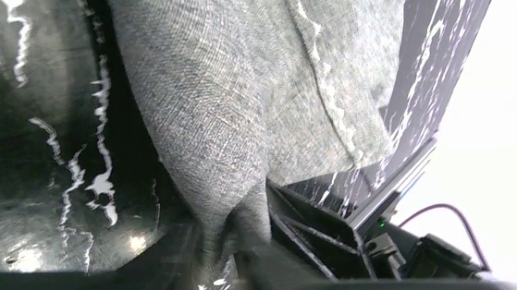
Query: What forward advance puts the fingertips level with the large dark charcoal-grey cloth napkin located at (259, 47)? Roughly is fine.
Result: Around 65 millimeters to go.
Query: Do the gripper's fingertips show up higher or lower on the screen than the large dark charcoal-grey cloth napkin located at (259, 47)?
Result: In the photo, the gripper's fingertips appear lower than the large dark charcoal-grey cloth napkin located at (259, 47).
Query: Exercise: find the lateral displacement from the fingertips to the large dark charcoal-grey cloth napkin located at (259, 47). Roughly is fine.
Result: My estimate is 18 millimeters right.
